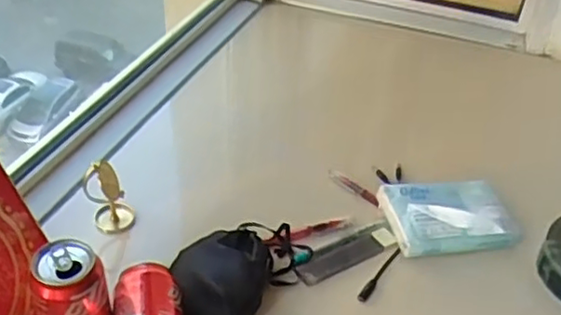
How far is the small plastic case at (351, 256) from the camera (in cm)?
70.8
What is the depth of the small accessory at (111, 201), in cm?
74.6
